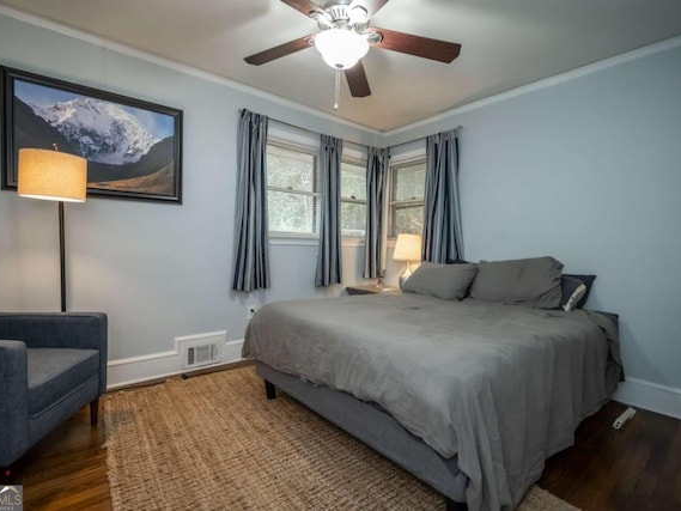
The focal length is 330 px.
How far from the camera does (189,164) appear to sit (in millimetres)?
2790

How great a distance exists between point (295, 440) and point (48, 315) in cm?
157

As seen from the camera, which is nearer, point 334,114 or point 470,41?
point 470,41

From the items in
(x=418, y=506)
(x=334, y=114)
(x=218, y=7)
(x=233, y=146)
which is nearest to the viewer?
(x=418, y=506)

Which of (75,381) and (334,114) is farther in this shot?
(334,114)

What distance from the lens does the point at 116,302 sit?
2.45 metres

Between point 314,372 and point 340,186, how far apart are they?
256cm

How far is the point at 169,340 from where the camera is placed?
2.70 m

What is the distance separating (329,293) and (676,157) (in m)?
3.07

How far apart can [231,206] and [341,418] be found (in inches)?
84.0

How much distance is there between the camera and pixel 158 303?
264 cm

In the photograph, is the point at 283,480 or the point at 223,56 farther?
the point at 223,56

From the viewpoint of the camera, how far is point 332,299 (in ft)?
8.26

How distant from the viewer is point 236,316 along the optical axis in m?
3.09

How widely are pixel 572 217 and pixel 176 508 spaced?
3.22m

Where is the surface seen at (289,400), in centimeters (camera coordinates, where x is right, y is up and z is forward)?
(-37, -102, 230)

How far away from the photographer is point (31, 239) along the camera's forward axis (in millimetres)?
2138

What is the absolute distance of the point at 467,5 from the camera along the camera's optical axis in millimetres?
1977

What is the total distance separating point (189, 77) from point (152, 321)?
2071mm

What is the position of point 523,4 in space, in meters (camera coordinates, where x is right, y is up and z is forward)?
(1.07, 1.47, 1.98)

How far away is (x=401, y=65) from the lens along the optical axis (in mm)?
2680

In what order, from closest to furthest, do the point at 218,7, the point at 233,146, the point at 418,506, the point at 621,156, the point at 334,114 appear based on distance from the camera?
the point at 418,506 → the point at 218,7 → the point at 621,156 → the point at 233,146 → the point at 334,114

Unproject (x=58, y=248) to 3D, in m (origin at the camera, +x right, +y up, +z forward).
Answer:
(-1.97, 0.05, 2.23)
